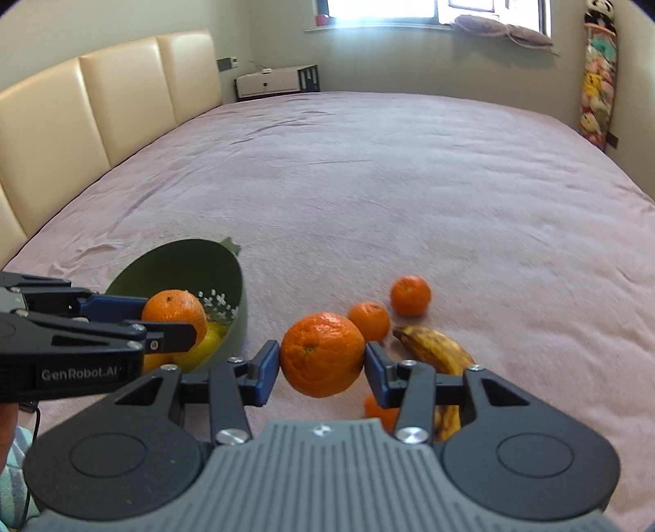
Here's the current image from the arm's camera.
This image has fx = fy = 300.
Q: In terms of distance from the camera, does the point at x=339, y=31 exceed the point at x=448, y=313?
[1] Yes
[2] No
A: 1
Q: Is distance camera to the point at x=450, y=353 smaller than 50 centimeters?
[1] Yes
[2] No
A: 1
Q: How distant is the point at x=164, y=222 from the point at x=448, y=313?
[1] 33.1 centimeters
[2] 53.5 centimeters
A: 2
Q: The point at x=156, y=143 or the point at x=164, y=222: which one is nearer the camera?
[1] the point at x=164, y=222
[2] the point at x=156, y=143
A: 1
